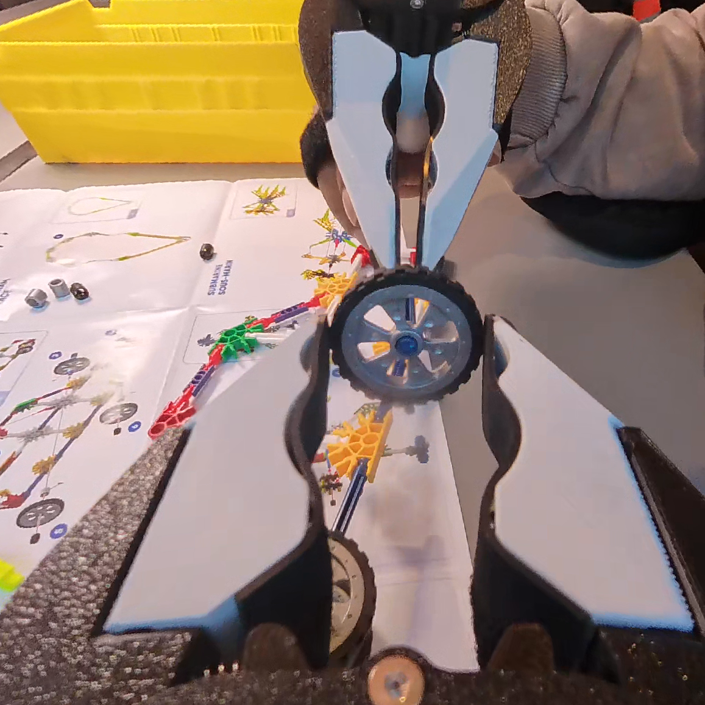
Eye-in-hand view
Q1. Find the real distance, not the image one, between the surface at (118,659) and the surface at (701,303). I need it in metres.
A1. 0.347 m

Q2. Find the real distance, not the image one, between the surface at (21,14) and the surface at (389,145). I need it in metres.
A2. 0.860 m

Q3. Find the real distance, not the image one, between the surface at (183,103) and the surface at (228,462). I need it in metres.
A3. 0.462 m

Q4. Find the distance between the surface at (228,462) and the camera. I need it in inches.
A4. 3.5 in

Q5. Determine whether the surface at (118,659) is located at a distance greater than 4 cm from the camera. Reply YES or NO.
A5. YES

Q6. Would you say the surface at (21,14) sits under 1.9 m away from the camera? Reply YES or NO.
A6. YES

